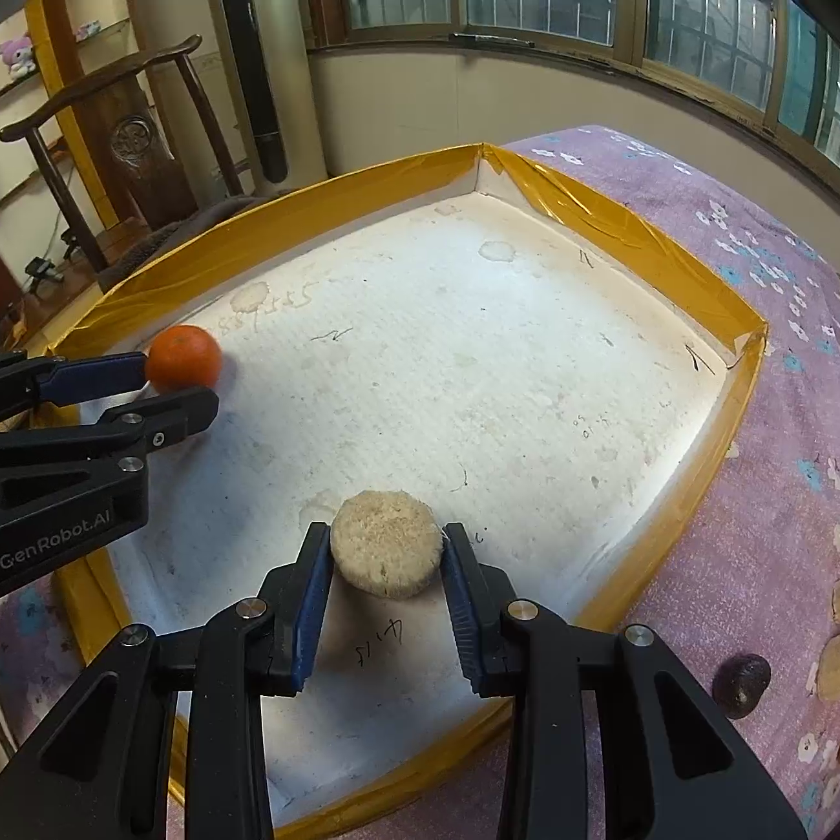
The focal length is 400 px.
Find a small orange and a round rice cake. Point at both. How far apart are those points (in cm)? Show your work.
Small orange: at (185, 357), depth: about 14.7 cm
Round rice cake: at (386, 537), depth: about 10.2 cm
Difference across the image: about 10.0 cm
Depth difference = 14.7 - 10.2 = 4.5 cm
Distance = sqrt(difference across the image^2 + depth difference^2) = sqrt(10.0^2 + 4.5^2) = 11.0 cm
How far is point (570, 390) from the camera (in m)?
0.16
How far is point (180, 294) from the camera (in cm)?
18.4
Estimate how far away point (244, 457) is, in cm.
15.2
